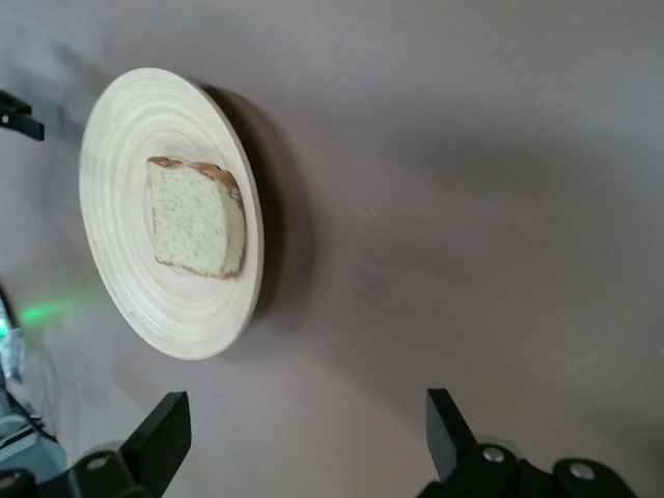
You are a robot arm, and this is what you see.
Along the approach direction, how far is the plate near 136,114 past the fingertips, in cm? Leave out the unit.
28.0
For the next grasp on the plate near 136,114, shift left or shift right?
left
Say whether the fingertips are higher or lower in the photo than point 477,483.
higher
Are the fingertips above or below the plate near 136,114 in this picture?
below
